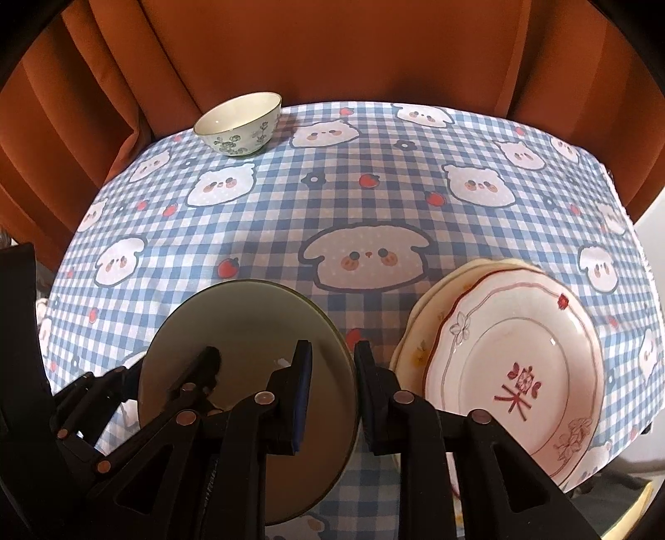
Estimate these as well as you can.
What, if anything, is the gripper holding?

The gripper isn't holding anything.

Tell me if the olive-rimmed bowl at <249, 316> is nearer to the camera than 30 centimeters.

yes

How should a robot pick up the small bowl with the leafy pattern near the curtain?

Gently, by its rim, keeping it level.

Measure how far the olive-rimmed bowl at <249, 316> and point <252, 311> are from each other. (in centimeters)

0.3 centimeters

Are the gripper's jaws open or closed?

The gripper is open, with a clear gap between its two jaws.

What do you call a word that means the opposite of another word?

An antonym.

